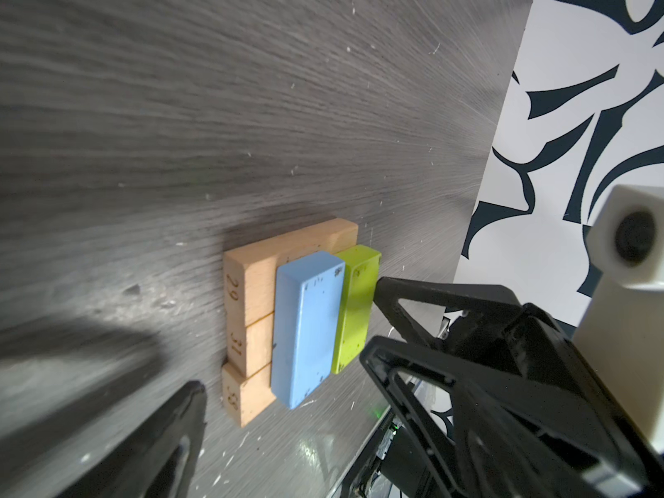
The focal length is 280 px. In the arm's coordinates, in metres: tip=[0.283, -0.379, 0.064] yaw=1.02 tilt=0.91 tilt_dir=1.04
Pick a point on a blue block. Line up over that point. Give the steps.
Blue block: pixel (311, 277)
Where the gripper would land: (253, 345)
Offset right in the image ≈ 0.020 m
Offset up in the image ≈ 0.027 m
Image right, in the arm's axes = (cos(yaw), sin(yaw)) = (cos(1.02), sin(1.02)) = (0.523, 0.852)
Image up, in the arm's axes = (-sin(yaw), cos(yaw)) = (-0.852, 0.523)
Move = offset right × image right + offset up × image up = 0.020 × (0.523, 0.852) + 0.027 × (-0.852, 0.523) = (-0.013, 0.031) m
Target = tip + move = (0.283, -0.379) + (-0.013, 0.031) = (0.270, -0.348) m
Distance to move = √((-0.013)² + 0.031²) = 0.034 m
Already lined up (within 0.02 m)? 0.034 ≥ 0.02, so no
